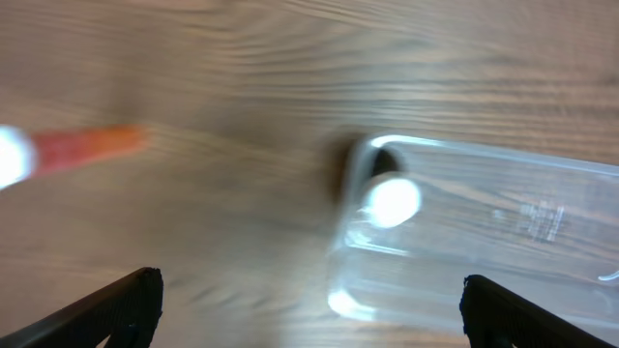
Teleop here, how wide is the white cap near (392, 201) so I can set the jaws?
3.1 centimetres

Depth reading at the white cap near (392, 201)?
19.0 centimetres

